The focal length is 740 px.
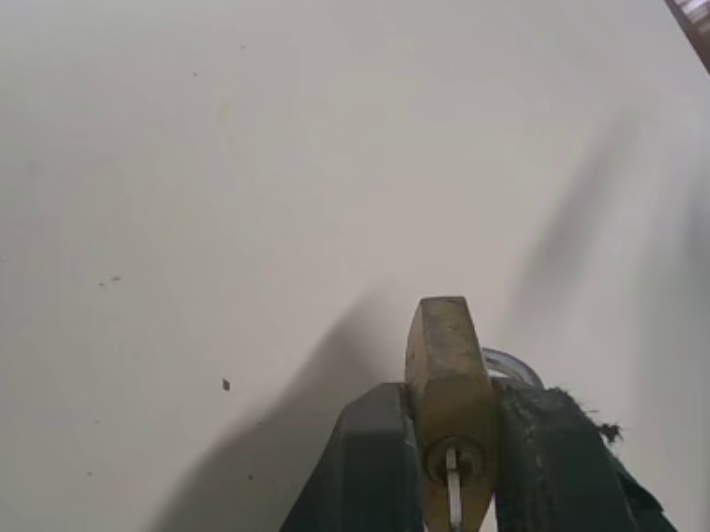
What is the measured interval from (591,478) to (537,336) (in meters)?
0.114

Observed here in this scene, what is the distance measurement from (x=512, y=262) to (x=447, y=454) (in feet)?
0.348

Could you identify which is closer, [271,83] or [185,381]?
[185,381]

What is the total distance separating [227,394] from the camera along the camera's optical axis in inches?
4.07

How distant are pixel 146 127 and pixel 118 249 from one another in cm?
2.3

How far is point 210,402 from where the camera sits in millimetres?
101

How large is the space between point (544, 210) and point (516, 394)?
0.138 m

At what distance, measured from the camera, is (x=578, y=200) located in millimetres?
240

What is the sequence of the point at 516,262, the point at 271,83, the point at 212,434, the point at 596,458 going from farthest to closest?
the point at 516,262
the point at 271,83
the point at 212,434
the point at 596,458

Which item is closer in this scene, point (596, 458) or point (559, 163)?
point (596, 458)

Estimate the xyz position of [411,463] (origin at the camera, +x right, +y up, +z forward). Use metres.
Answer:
(0.006, -0.020, 0.073)

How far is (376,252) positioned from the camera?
0.146 metres

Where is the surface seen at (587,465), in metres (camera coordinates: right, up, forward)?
(0.024, -0.020, 0.072)

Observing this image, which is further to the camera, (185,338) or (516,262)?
(516,262)

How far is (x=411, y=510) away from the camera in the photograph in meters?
0.067

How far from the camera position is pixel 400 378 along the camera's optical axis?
0.132m

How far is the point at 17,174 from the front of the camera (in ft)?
0.315

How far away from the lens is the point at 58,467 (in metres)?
0.082

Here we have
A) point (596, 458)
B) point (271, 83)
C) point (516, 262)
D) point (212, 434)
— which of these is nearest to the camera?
point (596, 458)

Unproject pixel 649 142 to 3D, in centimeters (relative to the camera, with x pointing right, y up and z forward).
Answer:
(13.5, 5.6, 33.7)

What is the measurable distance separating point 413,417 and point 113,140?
0.193 ft

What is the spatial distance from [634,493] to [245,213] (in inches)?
2.98

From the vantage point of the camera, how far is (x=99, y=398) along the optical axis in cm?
9.0
